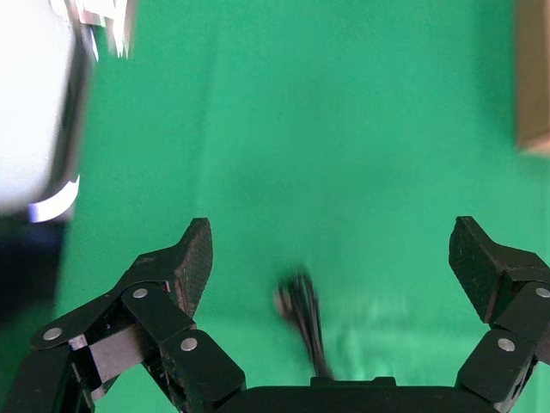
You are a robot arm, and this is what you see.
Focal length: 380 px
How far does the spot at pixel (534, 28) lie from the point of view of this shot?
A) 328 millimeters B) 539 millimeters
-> A
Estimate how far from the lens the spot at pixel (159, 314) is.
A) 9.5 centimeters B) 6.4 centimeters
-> A
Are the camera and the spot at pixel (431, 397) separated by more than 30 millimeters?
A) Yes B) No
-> A
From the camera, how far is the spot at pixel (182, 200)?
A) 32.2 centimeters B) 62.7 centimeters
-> A
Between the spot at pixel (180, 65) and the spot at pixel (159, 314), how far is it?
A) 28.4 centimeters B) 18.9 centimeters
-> A
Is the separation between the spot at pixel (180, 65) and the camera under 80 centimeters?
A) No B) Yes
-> B
